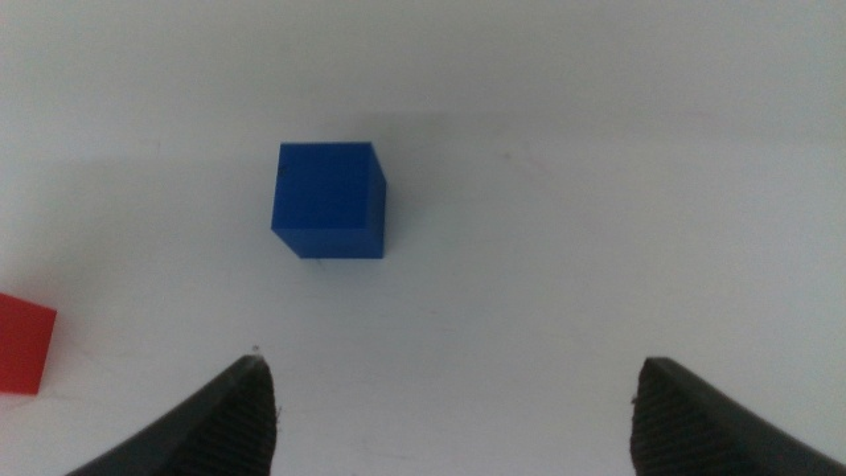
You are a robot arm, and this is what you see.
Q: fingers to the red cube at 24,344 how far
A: About 0.305 m
